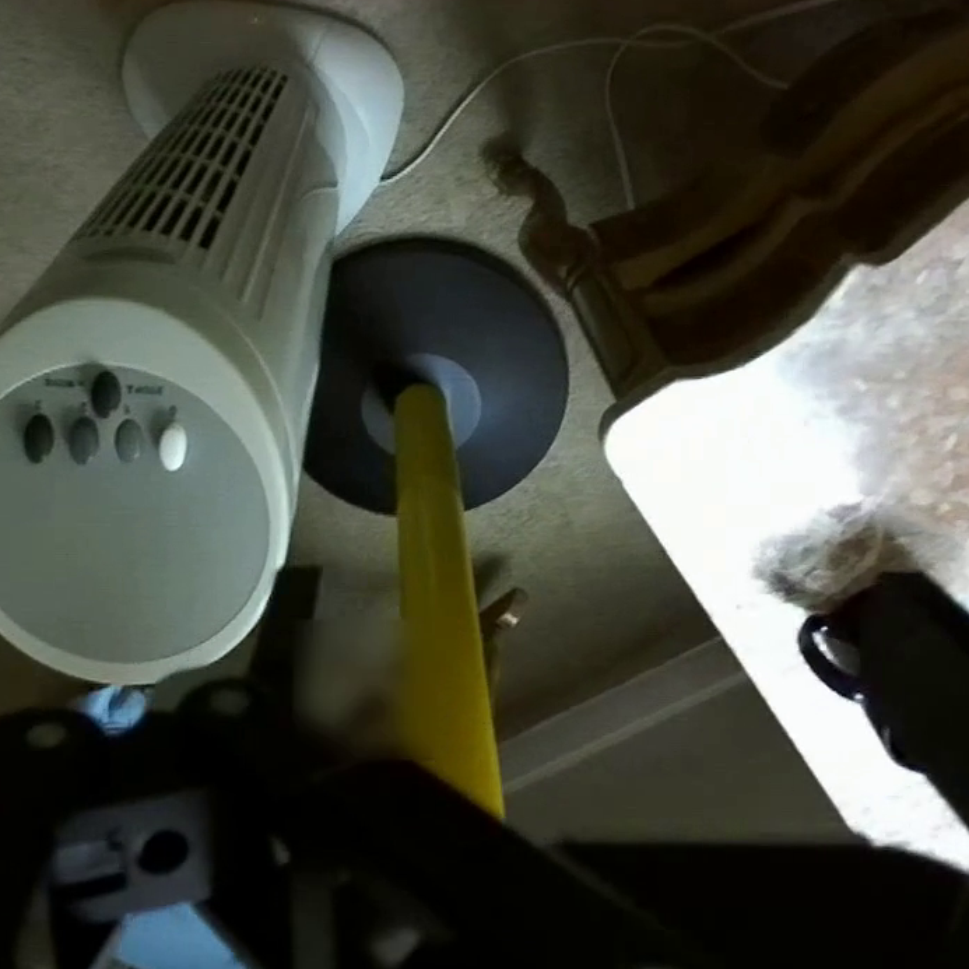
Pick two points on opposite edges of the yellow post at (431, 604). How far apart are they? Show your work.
Physical size ≈ 6.3 cm
Opposite edges: (401, 609), (476, 598)
Apparent size = sqrt((476 - 401)^2 + (609 - 598)^2) = 76 px
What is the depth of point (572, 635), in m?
1.435
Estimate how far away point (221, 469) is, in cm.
42.5
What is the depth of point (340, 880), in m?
0.091
